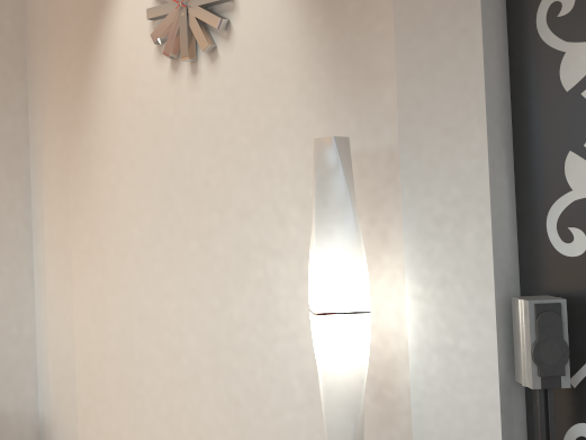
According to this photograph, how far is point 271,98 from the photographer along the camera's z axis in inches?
193

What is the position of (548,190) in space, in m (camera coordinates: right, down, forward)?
(0.99, -0.12, 4.02)

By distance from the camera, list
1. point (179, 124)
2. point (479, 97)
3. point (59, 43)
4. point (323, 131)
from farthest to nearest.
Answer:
point (59, 43), point (179, 124), point (323, 131), point (479, 97)

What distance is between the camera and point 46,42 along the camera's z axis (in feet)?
19.9

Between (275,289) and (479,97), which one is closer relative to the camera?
(479,97)

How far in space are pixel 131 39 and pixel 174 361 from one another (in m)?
1.82

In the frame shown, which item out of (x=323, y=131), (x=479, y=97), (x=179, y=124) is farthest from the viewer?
(x=179, y=124)

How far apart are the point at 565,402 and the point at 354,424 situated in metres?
0.82

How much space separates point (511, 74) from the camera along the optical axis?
13.5ft

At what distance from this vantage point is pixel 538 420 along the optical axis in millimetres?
3865

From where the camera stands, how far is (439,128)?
4088mm

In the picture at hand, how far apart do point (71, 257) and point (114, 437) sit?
43.3 inches

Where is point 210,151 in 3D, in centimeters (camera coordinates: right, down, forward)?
(-43, -36, 519)

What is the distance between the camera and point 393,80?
446 cm

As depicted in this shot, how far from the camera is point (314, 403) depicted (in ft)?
15.7

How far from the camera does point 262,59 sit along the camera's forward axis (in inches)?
194

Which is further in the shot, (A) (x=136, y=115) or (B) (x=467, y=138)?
(A) (x=136, y=115)

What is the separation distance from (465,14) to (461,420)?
1.60 metres

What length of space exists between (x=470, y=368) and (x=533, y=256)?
51 centimetres

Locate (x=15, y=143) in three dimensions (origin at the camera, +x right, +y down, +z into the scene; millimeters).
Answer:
(-1746, -481, 6133)

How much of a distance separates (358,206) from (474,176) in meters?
0.74

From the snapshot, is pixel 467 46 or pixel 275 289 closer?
pixel 467 46

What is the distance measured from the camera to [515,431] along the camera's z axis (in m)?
4.04
